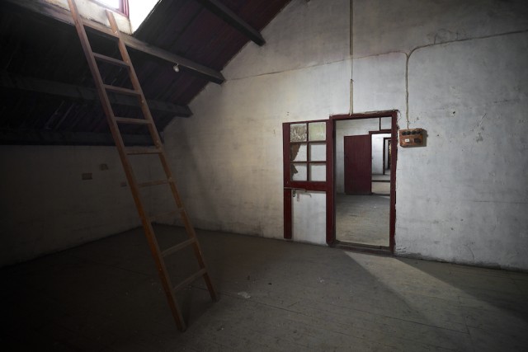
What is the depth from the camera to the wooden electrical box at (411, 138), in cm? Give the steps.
Edges: (398, 138), (426, 138)
Actual size across the line of sight ≈ 38.4 cm
Apparent size = 426 − 398 = 28 px
Focal length ≈ 260 px
Distance from the camera = focal length × actual size / apparent size = 260 × 38.4 / 28 = 356.6 cm
